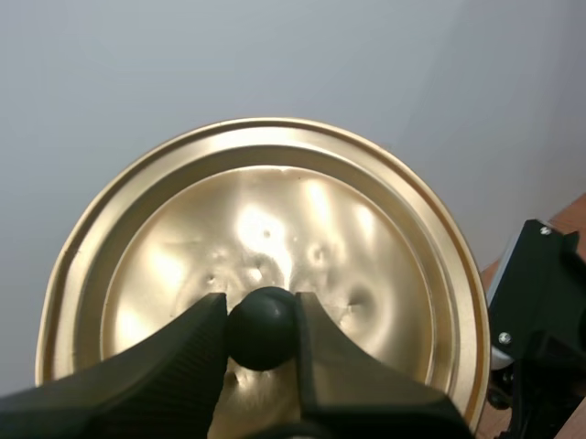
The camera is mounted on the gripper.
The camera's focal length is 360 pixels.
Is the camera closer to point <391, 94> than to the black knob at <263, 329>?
No

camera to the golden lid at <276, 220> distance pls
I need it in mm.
The camera is 151 mm from the golden lid at <276, 220>.

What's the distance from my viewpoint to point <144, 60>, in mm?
Looks like 315 mm.

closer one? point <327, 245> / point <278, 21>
Point <327, 245> sits closer.

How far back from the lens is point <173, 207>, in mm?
About 153 mm.

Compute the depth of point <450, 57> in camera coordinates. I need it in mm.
Estimated at 448 mm.

